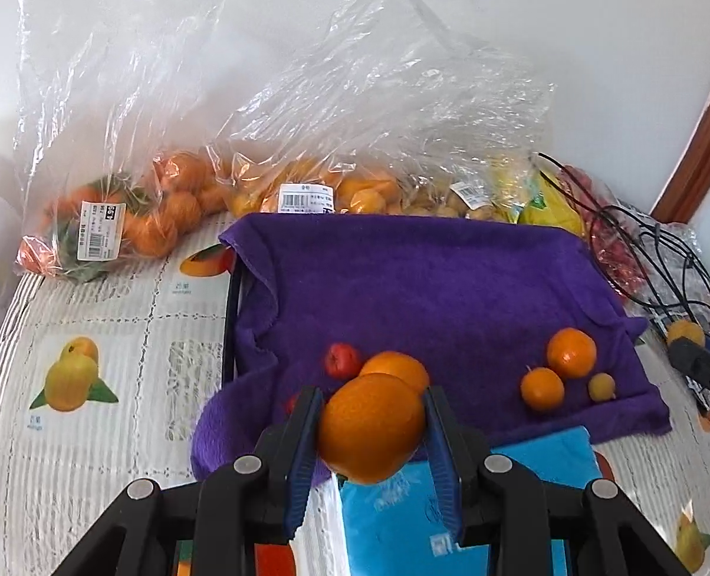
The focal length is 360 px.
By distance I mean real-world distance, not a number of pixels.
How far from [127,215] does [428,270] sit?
27.7 centimetres

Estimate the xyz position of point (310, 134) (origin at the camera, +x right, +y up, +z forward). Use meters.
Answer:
(-0.039, 0.130, 0.288)

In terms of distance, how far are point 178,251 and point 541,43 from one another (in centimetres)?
45.2

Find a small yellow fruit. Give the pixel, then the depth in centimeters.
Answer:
(602, 386), 23.9 centimeters

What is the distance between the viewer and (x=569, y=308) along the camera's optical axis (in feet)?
1.021

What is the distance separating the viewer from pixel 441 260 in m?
0.336

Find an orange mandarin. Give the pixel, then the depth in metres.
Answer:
(371, 429), 0.093 metres

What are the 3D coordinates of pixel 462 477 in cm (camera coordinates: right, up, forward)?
(2.2, -4.0, 6.7)

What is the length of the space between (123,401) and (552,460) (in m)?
0.276

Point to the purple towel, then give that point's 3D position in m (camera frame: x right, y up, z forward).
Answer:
[436,284], at (0.072, 0.003, 0.315)

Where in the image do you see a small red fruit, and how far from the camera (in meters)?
(342, 361), 0.230 meters

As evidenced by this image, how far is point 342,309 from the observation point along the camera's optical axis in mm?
284

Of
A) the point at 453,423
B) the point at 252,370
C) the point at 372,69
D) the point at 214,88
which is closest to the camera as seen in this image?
the point at 453,423

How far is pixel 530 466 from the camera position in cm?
15.6

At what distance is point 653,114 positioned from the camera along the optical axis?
14.74 inches

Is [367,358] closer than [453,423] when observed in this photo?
No

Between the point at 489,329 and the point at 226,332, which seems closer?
the point at 226,332

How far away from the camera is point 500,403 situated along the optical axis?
242 mm

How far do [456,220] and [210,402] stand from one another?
0.855 ft

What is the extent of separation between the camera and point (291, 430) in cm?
8.7

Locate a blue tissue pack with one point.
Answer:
(436, 538)

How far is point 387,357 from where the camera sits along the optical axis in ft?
0.708
